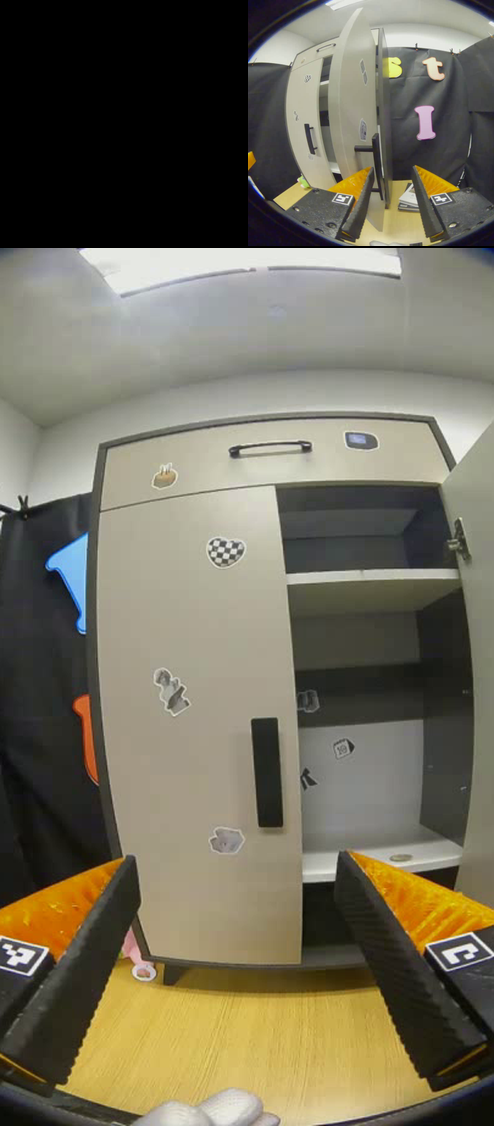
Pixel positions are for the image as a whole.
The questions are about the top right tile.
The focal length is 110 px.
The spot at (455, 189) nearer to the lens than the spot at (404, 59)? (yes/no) Yes.
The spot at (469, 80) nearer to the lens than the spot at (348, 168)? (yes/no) No.
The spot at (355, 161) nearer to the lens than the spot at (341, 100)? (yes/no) No.
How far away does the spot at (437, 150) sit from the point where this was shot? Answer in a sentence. It's 0.782 m away.
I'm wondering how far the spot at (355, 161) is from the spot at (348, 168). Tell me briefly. Roughly 0.023 m.
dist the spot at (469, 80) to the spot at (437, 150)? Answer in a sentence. I'd say 0.783 m.
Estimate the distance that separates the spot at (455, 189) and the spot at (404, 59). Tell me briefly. Close to 1.063 m.
